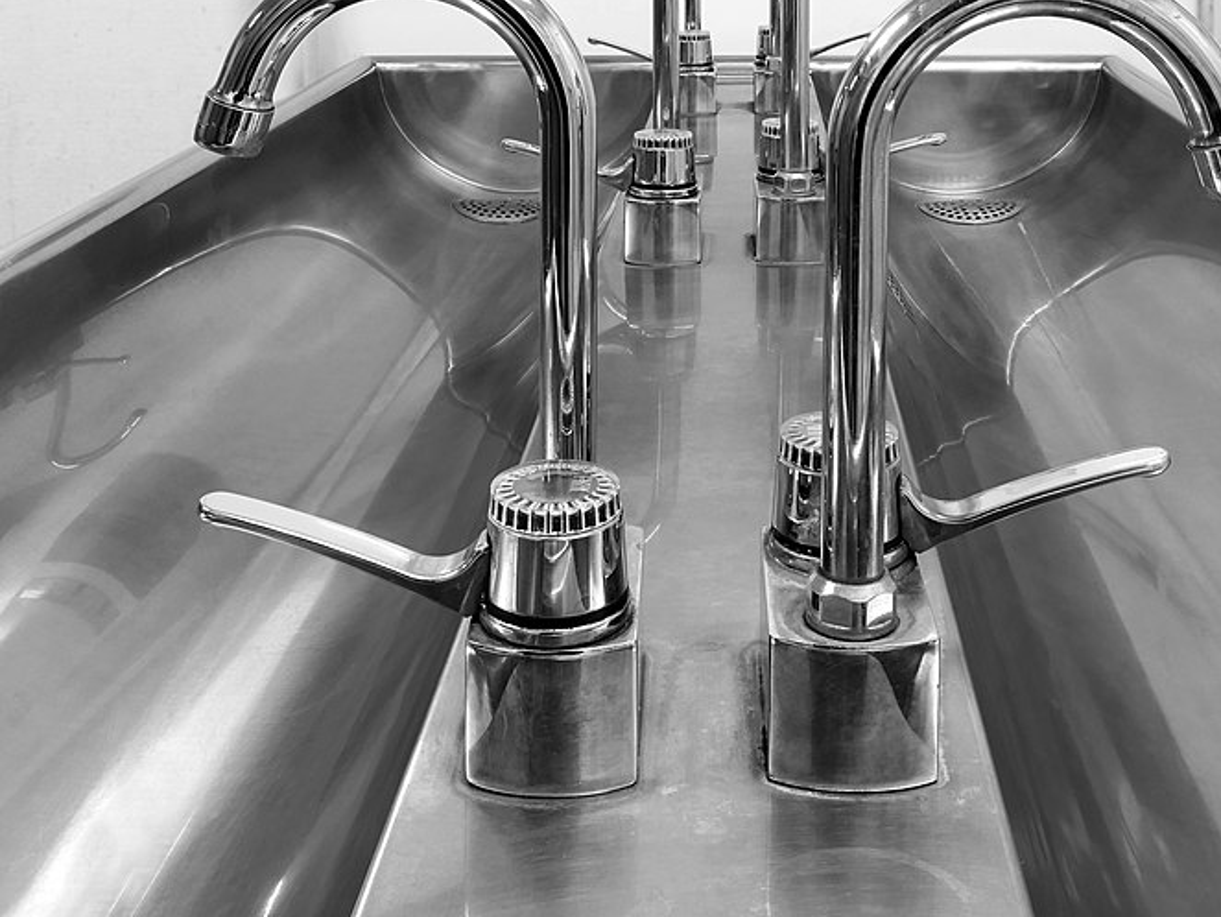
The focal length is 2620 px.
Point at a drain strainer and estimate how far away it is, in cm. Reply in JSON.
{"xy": [972, 211], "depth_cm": 219.2}
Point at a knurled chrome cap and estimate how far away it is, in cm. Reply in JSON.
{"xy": [556, 499], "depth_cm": 91.6}
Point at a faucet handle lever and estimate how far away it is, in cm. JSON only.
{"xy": [355, 547], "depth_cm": 90.0}
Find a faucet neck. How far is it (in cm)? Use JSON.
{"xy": [554, 107], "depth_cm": 96.6}
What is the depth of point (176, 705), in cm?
120.5
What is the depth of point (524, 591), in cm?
90.9
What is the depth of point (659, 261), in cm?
172.0
